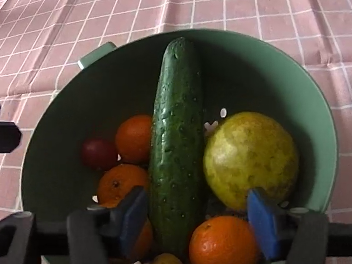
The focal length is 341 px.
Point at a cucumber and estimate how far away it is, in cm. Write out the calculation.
Position in the image: (177, 134)
Endpoints: (176, 38), (177, 257)
Size in pixels = √((177 − 176)² + (257 − 38)²) = 219 px
Real size ≈ 15.2 cm
Distance from the camera = focal length × real size / size in pixels = 341 × 15.2 / 219 = 23.7 cm
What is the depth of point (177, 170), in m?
0.22
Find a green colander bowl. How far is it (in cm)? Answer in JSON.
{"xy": [331, 125], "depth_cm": 17.8}
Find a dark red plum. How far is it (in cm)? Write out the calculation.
Position in the image: (98, 152)
Endpoints: (99, 138), (99, 170)
Size in pixels = 170 − 138 = 32 px
Real size ≈ 2.4 cm
Distance from the camera = focal length × real size / size in pixels = 341 × 2.4 / 32 = 25.6 cm
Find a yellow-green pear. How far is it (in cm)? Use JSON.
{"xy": [252, 157], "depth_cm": 19.8}
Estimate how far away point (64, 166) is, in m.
0.23
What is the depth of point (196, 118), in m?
0.23
